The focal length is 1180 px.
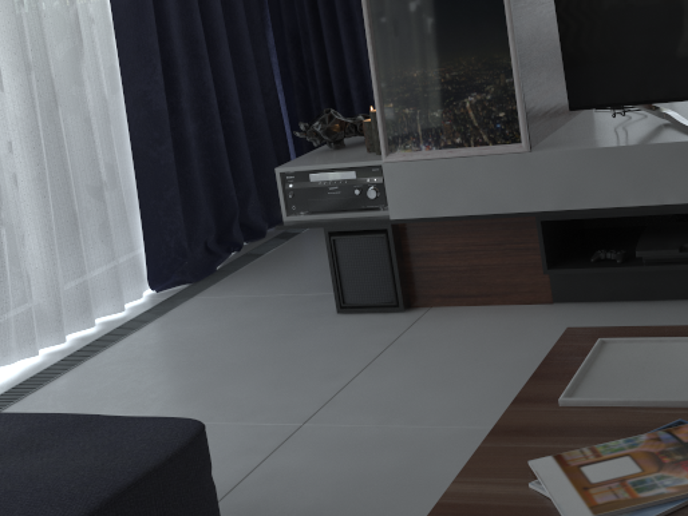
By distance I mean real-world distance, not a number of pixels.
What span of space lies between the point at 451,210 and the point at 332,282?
0.52m

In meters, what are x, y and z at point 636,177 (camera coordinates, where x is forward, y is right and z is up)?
(3.49, 0.87, 0.23)

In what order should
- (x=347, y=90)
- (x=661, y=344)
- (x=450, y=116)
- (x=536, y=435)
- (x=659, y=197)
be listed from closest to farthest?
1. (x=536, y=435)
2. (x=661, y=344)
3. (x=659, y=197)
4. (x=450, y=116)
5. (x=347, y=90)

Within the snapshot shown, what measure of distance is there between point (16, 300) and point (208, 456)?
181cm

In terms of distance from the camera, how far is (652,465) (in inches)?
72.1

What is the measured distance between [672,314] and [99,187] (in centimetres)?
212

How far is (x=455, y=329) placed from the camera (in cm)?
372

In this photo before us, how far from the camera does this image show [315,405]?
3.32m

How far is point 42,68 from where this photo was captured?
13.8 feet

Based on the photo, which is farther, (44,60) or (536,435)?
(44,60)

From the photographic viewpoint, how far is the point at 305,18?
546cm

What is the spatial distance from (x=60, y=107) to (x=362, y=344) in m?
1.47

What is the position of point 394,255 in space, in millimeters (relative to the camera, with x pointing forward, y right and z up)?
(3923, 165, 7)

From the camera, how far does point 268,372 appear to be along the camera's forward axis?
365 centimetres

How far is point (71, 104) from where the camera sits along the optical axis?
4344mm

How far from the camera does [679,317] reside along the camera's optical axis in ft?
11.4

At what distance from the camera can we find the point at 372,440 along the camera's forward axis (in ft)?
9.94

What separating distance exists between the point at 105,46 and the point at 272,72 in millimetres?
1140

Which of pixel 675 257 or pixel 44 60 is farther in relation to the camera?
pixel 44 60

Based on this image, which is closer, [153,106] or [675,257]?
[675,257]

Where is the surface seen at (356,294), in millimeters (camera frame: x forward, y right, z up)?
(4029, 45, -119)

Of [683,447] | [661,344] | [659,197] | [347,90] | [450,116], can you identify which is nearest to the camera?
[683,447]

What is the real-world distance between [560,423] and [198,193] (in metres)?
3.13
